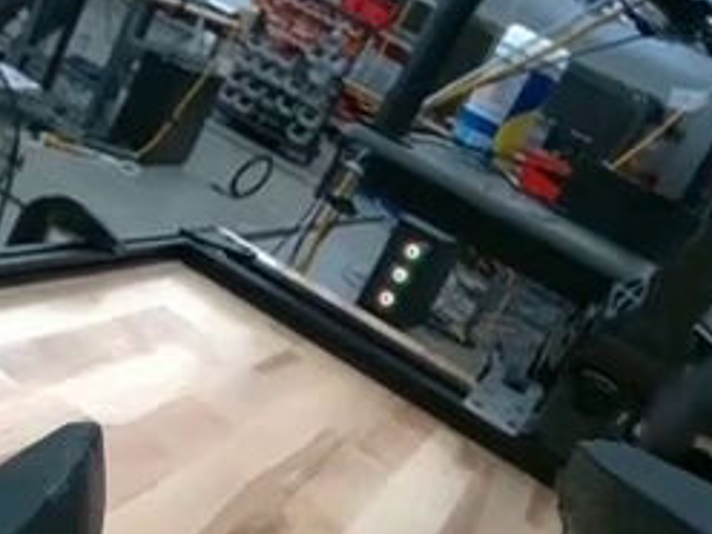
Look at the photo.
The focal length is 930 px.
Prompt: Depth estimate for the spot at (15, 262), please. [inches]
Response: 24.7 inches.

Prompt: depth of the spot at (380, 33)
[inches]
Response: I'd estimate 167.7 inches.

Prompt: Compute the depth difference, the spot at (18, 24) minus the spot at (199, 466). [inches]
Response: The spot at (18, 24) sits 112.1 inches further back.

